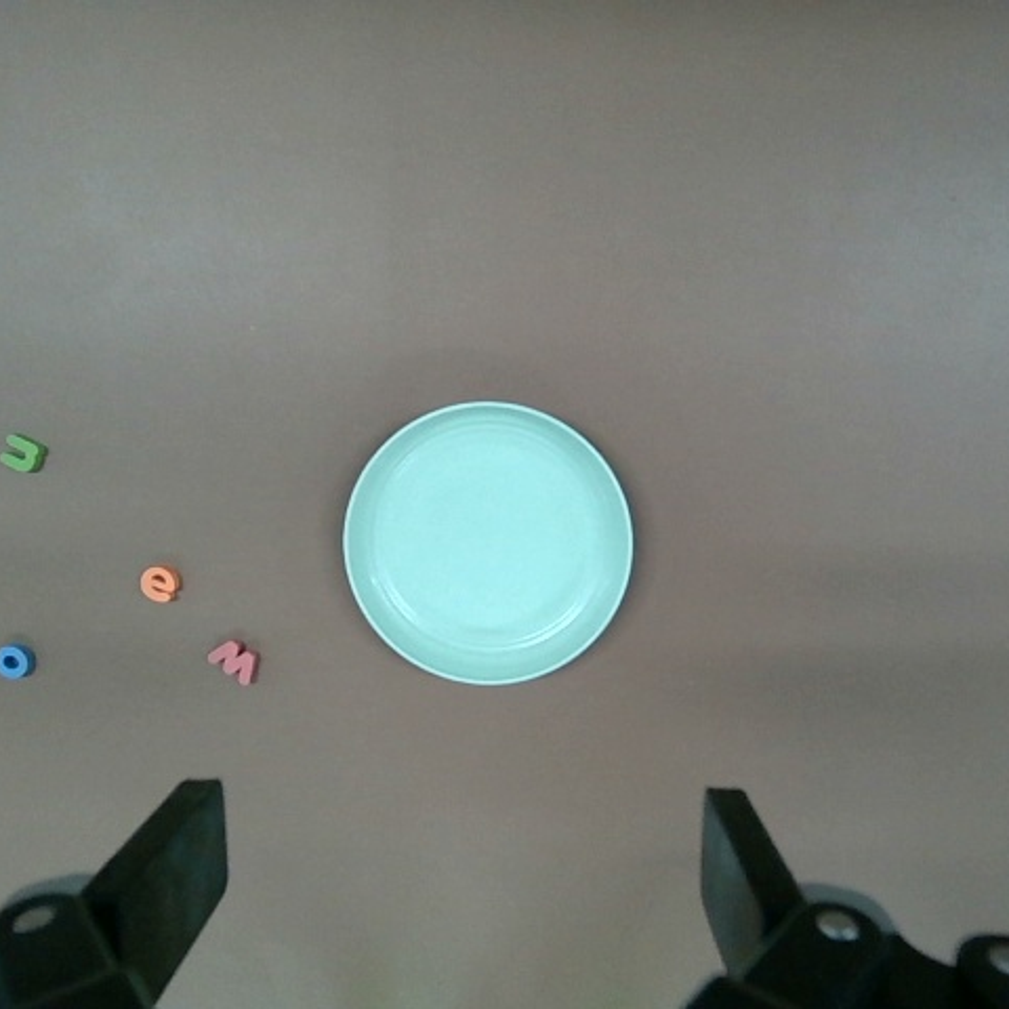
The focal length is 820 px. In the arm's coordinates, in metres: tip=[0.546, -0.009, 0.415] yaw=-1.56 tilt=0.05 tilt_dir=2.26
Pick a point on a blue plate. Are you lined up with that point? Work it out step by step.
Blue plate: pixel (488, 520)
Where the gripper would land: (524, 507)
Offset right in the picture ≈ -0.026 m
Offset up in the picture ≈ -0.009 m
Picture right, in the arm's axes = (cos(yaw), sin(yaw)) = (cos(-1.56), sin(-1.56)) = (0.011, -1.000)
Picture up, in the arm's axes = (-sin(yaw), cos(yaw)) = (1.000, 0.011)
Move = offset right × picture right + offset up × picture up = -0.026 × (0.011, -1.000) + (-0.009) × (1.000, 0.011) = (-0.009, 0.026) m
Goal = tip + move = (0.546, -0.009) + (-0.009, 0.026) = (0.537, 0.017) m
Distance to move = √((-0.009)² + 0.026²) = 0.028 m
Lined up (within 0.02 m)? 0.028 ≥ 0.02, so no
